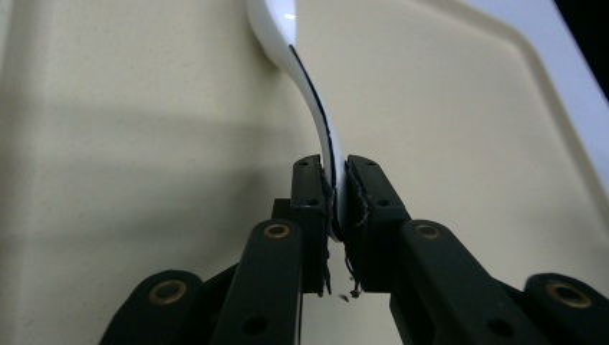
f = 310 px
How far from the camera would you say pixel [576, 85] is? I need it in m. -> 0.367 meters.
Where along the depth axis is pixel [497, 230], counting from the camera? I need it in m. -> 0.187 meters.
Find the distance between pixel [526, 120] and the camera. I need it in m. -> 0.263 meters.
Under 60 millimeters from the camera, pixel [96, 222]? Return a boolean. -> False
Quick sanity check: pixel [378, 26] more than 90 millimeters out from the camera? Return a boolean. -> True
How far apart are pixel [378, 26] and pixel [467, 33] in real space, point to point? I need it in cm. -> 11.5 centimeters.
